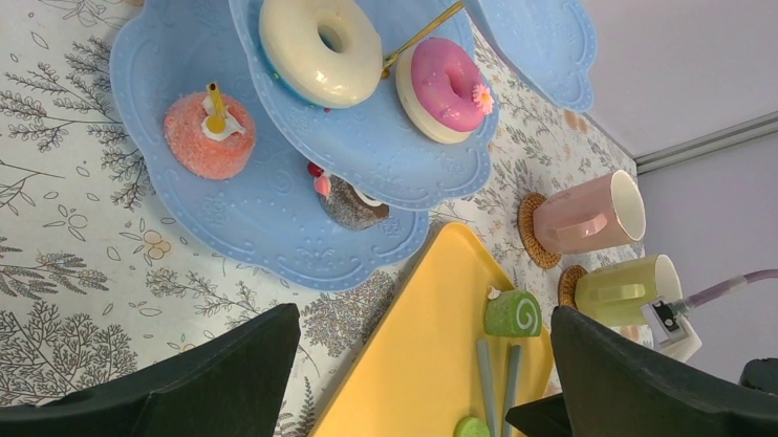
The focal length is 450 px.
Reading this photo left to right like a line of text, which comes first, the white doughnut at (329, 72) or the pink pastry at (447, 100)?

The white doughnut

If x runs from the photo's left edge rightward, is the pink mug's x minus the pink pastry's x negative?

No

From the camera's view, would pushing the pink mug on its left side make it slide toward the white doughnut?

No

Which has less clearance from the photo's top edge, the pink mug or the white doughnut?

The white doughnut

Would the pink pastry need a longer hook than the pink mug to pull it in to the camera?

No

